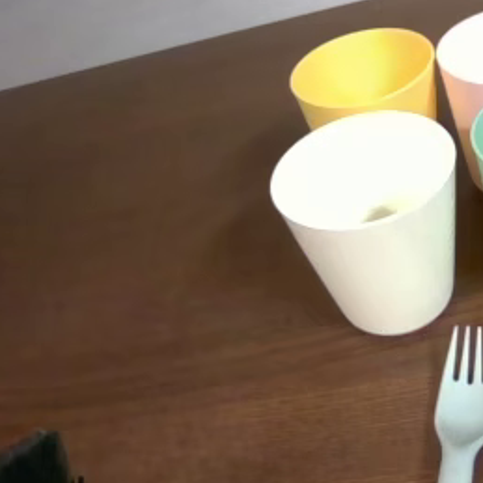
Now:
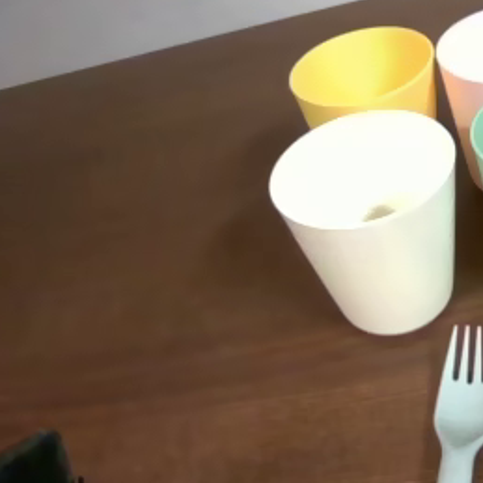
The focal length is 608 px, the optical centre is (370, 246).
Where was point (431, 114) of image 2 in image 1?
[432, 116]
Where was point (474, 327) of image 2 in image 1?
[475, 328]
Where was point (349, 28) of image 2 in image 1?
[350, 30]
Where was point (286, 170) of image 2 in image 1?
[286, 171]
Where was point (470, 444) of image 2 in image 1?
[471, 445]
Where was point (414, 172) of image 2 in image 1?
[415, 173]
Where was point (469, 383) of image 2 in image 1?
[469, 383]
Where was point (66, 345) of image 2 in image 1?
[67, 346]
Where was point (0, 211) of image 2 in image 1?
[2, 212]
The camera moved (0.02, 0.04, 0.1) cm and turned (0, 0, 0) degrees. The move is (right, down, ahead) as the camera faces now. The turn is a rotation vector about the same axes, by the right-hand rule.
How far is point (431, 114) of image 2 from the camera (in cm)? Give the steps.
Same point in image 1: (432, 116)
Lens distortion: small
Corrected for the turn = (432, 116) rotated by (0, 0, 0) degrees = (432, 116)
Parallax in y = 116 − 114 = 2 px, too small to triangulate
Estimated depth ≈ 31.7 cm
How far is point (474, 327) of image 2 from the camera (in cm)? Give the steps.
Same point in image 1: (475, 328)
Lens distortion: small
Corrected for the turn = (475, 328) rotated by (0, 0, 0) degrees = (475, 328)
Parallax in x = 475 − 474 = 1 px, too small to triangulate
Estimated depth ≈ 28.2 cm
